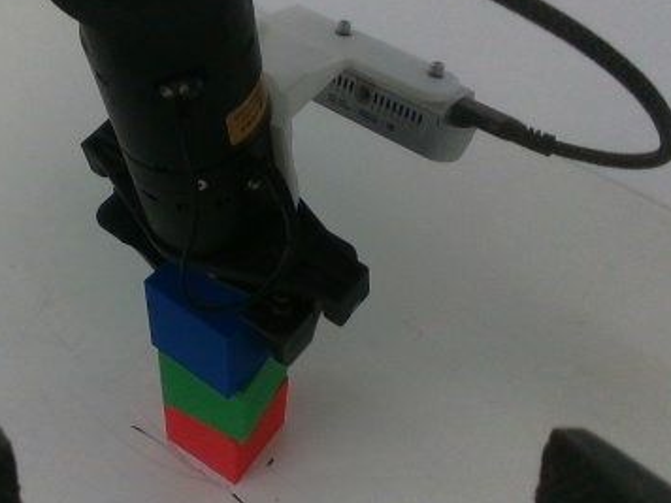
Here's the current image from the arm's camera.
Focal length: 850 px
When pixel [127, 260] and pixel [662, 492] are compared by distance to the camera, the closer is pixel [662, 492].
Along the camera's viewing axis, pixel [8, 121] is 646 mm out.
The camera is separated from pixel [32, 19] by 738 mm.
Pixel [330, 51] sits 322 mm from the camera.
